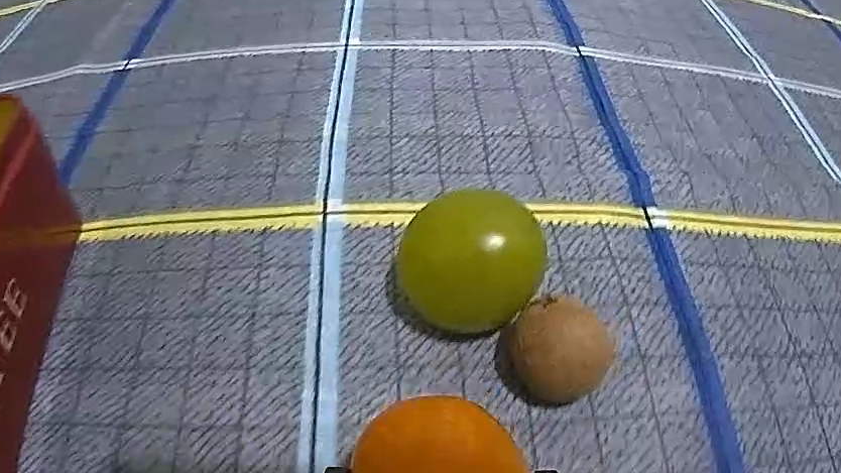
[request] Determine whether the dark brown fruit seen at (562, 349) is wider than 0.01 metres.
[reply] yes
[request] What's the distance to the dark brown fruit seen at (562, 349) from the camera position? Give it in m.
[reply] Depth: 0.14 metres.
